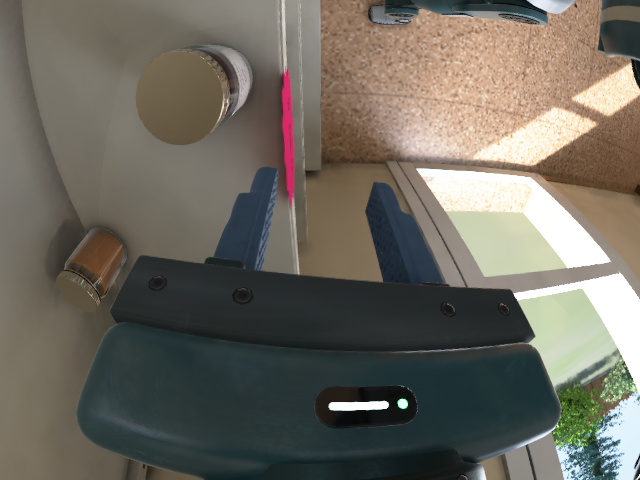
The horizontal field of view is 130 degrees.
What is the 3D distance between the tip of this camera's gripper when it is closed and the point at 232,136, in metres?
0.157

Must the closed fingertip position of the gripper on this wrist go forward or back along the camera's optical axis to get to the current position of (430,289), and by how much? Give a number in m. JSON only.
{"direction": "back", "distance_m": 0.080}

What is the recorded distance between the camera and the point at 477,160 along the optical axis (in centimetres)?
141.9

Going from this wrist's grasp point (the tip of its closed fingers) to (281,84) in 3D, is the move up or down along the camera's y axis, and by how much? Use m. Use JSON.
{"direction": "up", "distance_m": 0.114}

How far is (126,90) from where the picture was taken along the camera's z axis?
0.212 meters

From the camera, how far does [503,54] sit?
101.5cm

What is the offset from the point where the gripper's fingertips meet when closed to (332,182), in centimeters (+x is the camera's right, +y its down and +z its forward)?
(5.5, -23.6, 112.3)

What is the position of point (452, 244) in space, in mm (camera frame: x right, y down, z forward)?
(455, 15, 897)

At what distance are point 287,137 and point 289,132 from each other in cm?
2.5

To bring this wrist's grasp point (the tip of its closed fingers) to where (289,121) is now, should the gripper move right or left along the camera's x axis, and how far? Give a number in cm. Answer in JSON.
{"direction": "left", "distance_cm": 3.4}

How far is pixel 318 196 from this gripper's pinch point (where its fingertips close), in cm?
103.7

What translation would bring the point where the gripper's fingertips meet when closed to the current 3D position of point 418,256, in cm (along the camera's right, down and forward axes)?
(3.5, 3.3, -4.9)

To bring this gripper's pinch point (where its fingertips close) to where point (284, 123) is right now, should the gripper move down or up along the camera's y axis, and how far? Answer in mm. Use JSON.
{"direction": "up", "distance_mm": 73}

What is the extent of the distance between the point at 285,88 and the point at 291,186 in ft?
0.346

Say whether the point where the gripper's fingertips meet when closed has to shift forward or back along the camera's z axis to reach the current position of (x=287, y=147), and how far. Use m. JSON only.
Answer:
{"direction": "forward", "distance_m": 0.104}

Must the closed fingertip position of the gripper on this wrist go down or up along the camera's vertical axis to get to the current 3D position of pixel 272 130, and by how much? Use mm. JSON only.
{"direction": "up", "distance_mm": 79}

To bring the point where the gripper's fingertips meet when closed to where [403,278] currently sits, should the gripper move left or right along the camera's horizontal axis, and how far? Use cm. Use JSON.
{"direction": "right", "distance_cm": 2.7}

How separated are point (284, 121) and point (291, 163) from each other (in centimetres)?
7.7

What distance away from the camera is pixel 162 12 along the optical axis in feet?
0.554

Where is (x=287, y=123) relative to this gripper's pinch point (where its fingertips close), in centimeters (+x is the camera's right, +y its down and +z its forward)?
(-3.3, -8.4, 10.2)
